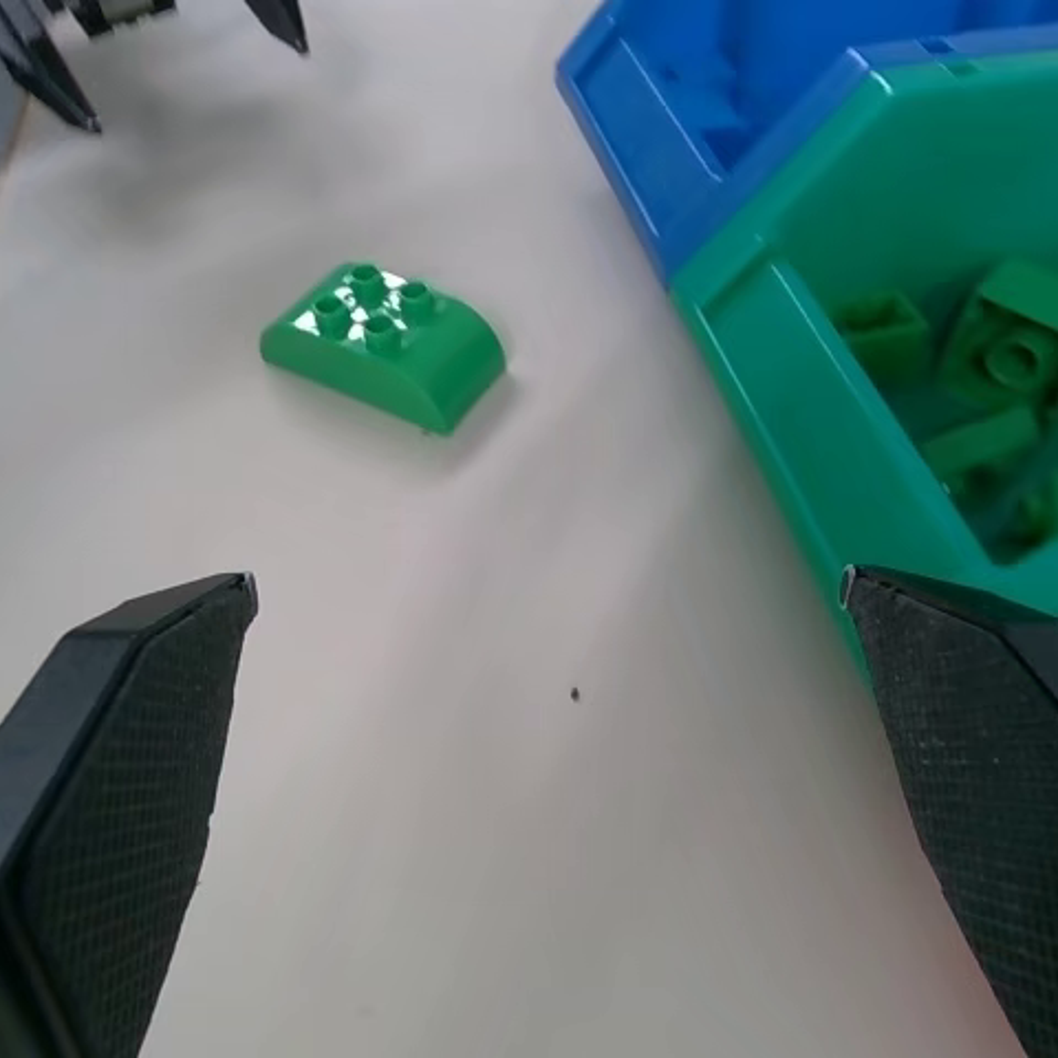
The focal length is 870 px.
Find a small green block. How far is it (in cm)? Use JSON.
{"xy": [884, 329], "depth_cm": 20.9}
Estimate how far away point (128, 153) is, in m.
0.33
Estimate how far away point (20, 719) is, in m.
0.07
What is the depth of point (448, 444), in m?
0.24
